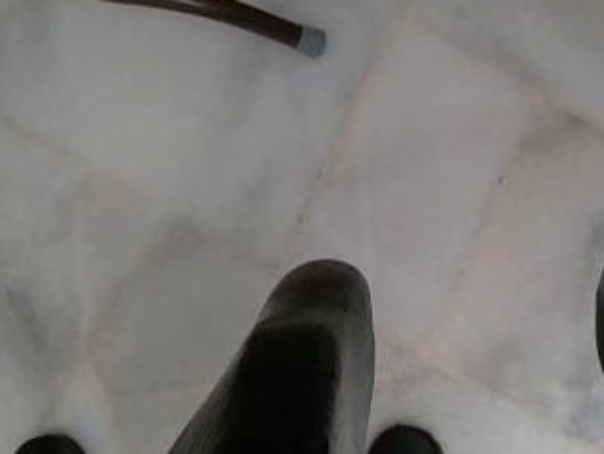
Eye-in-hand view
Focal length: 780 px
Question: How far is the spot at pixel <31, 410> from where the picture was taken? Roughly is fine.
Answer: about 72 centimetres

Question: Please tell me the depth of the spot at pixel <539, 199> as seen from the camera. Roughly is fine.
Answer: about 68 centimetres

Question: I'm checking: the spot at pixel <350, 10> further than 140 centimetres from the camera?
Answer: no

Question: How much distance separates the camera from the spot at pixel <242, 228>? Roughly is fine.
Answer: about 72 centimetres

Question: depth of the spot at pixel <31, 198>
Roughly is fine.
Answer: about 76 centimetres

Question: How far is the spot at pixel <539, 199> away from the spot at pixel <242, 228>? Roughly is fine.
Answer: about 27 centimetres

